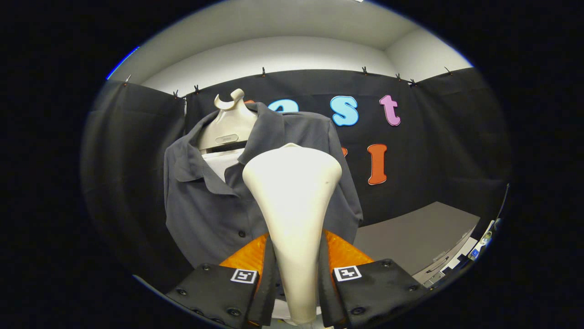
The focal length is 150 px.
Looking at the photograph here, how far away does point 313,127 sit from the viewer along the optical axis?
0.26m

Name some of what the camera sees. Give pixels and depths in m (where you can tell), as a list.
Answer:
- garment steamer (292, 201): 0.110 m
- grey desk (411, 233)
- shirt (214, 205): 0.226 m
- pale hanger stand (228, 125)

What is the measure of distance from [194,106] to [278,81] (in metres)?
0.66

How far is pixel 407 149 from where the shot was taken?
0.98 meters

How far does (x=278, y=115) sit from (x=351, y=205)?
22.4cm

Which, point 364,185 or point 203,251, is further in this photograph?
point 364,185

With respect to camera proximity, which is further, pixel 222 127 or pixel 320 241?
pixel 222 127

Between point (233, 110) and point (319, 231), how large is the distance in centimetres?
27.3

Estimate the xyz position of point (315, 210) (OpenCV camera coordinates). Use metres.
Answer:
(0.015, 0.039, 0.111)

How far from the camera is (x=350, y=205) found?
0.780 ft

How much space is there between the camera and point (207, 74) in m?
0.83

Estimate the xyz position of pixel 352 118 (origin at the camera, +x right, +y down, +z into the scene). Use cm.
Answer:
(39.8, -39.6, 93.4)

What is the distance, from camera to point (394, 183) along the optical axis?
1.02 meters

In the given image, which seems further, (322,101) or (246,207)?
(322,101)

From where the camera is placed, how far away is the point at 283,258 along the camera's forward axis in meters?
0.10

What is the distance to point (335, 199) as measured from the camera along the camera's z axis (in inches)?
9.31

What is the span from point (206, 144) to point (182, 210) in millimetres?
162

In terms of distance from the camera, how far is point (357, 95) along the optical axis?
911 mm
